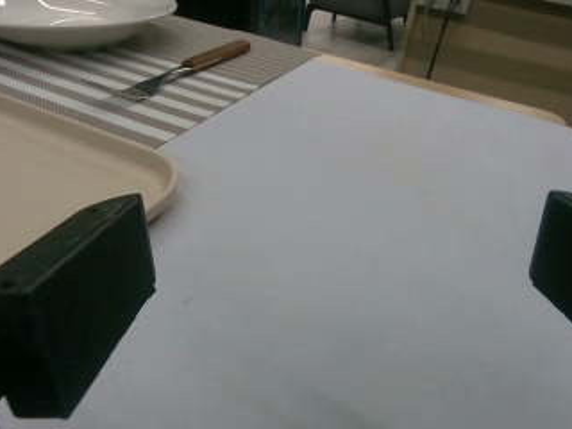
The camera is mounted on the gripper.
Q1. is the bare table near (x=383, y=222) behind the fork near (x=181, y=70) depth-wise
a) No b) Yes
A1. a) No

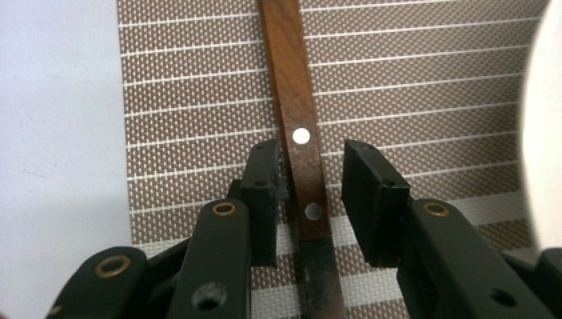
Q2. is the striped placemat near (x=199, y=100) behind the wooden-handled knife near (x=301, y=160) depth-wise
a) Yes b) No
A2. a) Yes

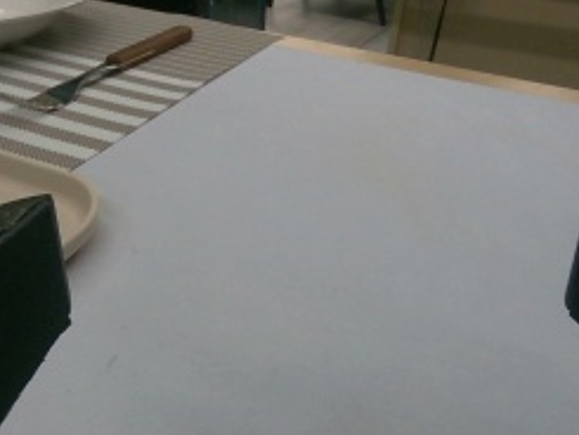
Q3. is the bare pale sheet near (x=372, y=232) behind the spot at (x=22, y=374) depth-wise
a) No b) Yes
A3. b) Yes

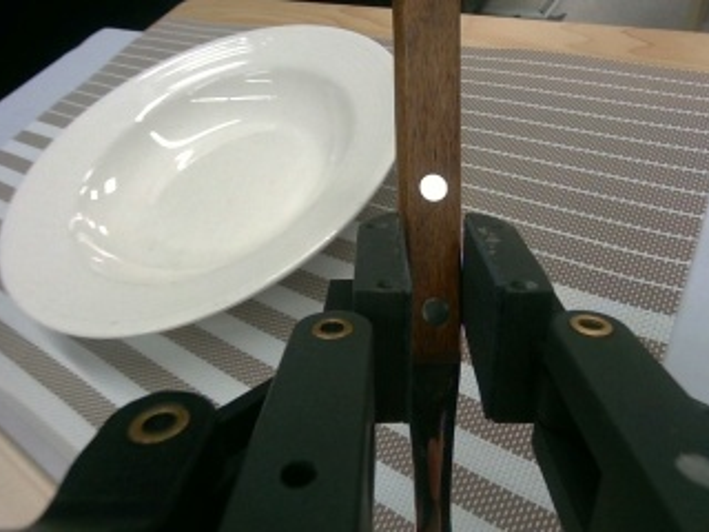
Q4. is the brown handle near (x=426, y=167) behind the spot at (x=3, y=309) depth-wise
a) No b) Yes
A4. a) No

